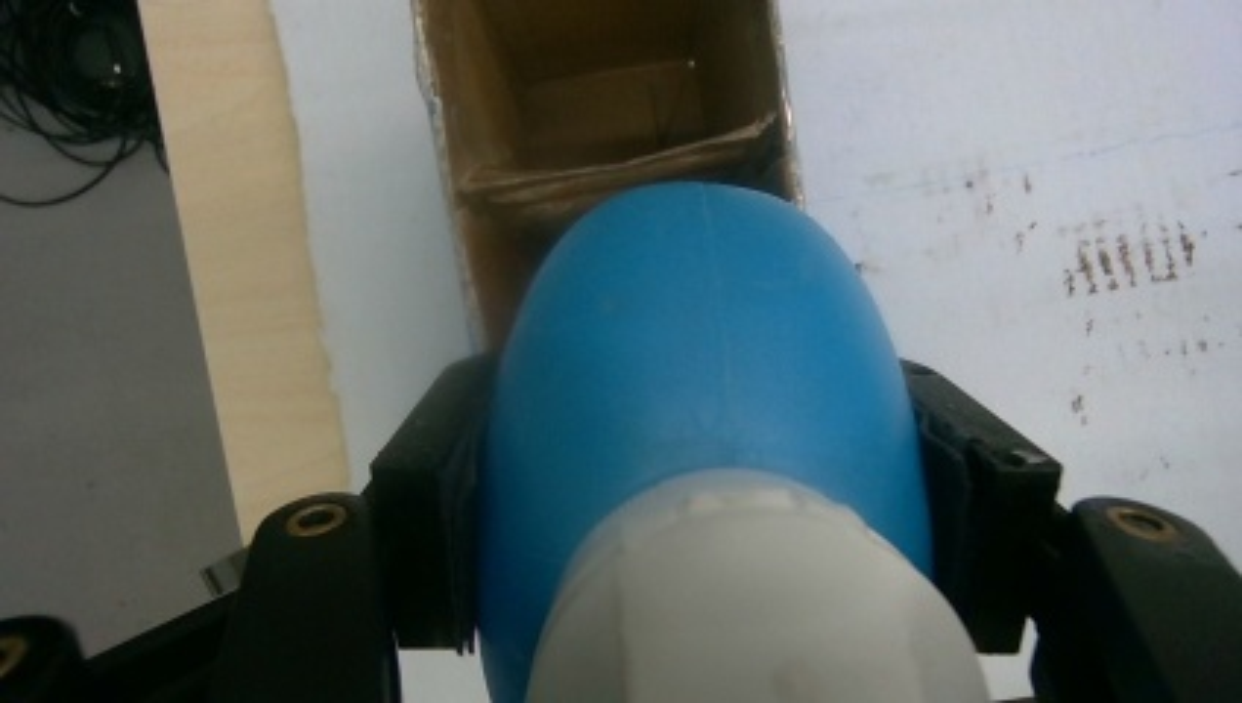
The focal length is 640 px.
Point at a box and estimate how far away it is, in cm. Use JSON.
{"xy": [601, 95], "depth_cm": 34.8}
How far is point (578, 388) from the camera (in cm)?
7.9
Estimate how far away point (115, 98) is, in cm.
102.9
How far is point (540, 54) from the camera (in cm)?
31.3
